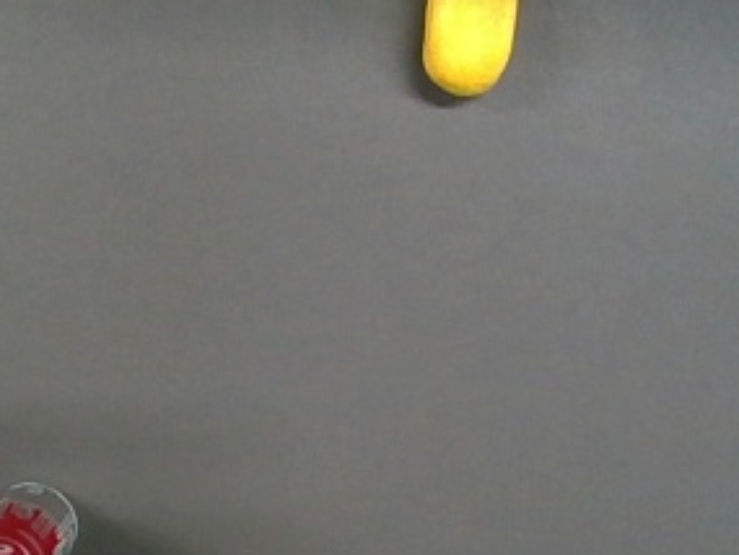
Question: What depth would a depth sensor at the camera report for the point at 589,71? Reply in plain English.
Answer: The depth at the point at 589,71 is 56.9 centimeters.

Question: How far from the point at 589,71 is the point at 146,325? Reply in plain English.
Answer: The estimated distance from the point at 589,71 to the point at 146,325 is 28.6 centimeters.

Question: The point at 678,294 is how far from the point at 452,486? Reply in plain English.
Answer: The distance separating the point at 452,486 and the point at 678,294 is roughly 17.1 centimeters.

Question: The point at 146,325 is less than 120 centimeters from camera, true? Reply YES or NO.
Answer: YES

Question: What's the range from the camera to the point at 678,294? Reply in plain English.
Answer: Looking through the camera, the point at 678,294 is about 58.8 centimeters away.

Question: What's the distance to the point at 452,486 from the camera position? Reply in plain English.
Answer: The point at 452,486 appears at a camera distance of 58.9 centimeters.

